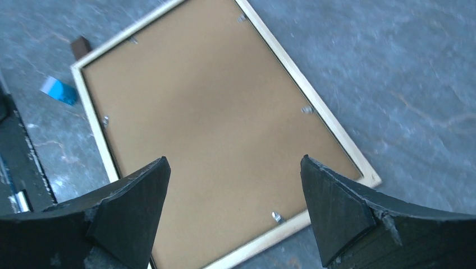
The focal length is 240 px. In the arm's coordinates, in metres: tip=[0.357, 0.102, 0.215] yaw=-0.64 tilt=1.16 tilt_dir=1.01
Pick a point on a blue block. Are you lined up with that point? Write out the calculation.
Blue block: pixel (60, 91)
Going straight down, the gripper lands at: (262, 184)
Offset right in the picture: about -0.354 m
Offset up in the picture: about 0.167 m
Picture right, in the arm's axes = (cos(yaw), sin(yaw)) = (cos(-0.64), sin(-0.64)) = (0.802, -0.597)
Picture up, in the arm's axes = (-sin(yaw), cos(yaw)) = (0.597, 0.802)
Move = offset right * picture right + offset up * picture up = -0.354 * (0.802, -0.597) + 0.167 * (0.597, 0.802) = (-0.184, 0.345) m
Goal = tip + move = (0.357, 0.102) + (-0.184, 0.345) = (0.173, 0.447) m
Distance to move = sqrt((-0.184)^2 + 0.345^2) = 0.391 m
Lined up (within 0.02 m)? 0.391 >= 0.02, so no
